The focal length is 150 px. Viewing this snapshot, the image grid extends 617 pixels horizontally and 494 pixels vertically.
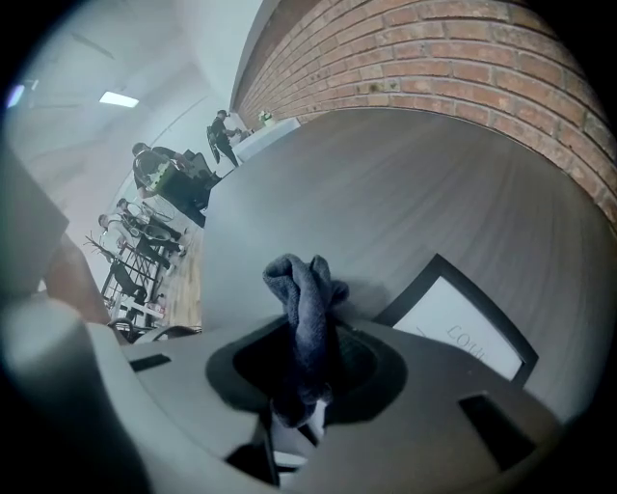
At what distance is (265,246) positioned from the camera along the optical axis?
22.8 cm

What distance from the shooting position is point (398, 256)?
13.8 centimetres

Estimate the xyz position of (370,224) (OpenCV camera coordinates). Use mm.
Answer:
(78, -25, 172)

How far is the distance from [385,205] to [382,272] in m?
0.094

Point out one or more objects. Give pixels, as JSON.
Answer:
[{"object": "brick wall", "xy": [464, 68]}]

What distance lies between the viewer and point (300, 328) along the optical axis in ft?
0.264

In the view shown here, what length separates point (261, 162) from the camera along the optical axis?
506 millimetres

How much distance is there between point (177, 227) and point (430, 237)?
4554 mm

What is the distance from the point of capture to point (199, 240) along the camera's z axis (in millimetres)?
2227

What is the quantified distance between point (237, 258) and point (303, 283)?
19.0 cm

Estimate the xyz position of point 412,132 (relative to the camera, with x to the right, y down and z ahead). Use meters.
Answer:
(0.250, -0.269, 0.252)

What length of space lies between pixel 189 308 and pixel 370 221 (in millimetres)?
2166

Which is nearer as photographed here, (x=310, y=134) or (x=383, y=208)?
(x=383, y=208)

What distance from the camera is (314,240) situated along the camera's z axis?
19.4cm

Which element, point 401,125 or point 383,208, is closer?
point 383,208

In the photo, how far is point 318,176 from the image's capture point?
11.06 inches

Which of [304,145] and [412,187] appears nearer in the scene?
[412,187]

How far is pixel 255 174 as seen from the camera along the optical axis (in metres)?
0.449
